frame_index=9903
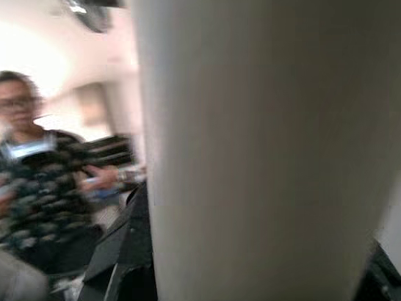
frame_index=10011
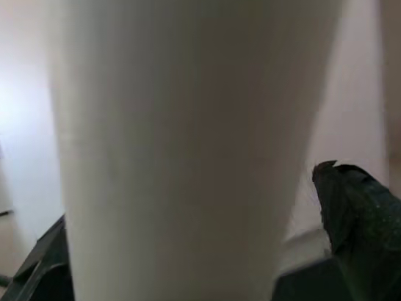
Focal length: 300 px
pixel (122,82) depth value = 6.1 cm
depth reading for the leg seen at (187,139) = 4.8 cm
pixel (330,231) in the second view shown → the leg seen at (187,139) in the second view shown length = 5.5 cm
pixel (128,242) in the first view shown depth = 6.6 cm
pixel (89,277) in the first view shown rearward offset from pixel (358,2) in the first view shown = 2.5 cm
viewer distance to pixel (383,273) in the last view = 6.3 cm
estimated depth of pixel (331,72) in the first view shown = 4.0 cm
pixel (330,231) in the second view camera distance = 8.0 cm
